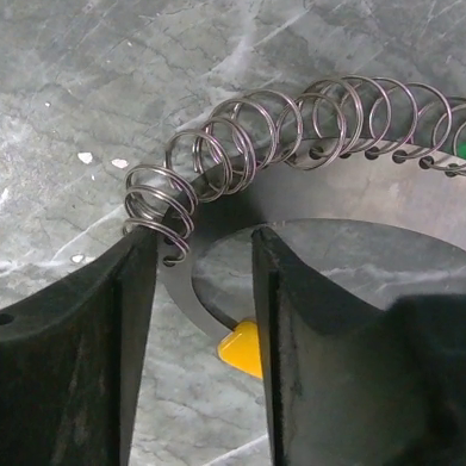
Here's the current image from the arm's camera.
From the camera's viewpoint, would 'go left of the coil near [347, 115]' be a good hint for finding the yellow tag near [238, 349]? yes
If a box is put right beside the yellow tag near [238, 349] on its right-hand side in the picture, is it horizontally closer to the coil near [347, 115] than the yellow tag near [238, 349] is? yes
